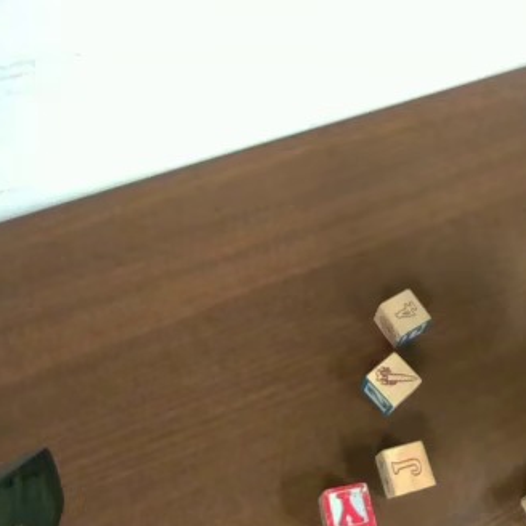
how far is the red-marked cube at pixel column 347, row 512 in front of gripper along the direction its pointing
Approximately 6.7in
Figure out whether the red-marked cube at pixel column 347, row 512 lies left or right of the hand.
Right
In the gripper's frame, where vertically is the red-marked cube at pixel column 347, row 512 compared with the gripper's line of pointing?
8.2in down
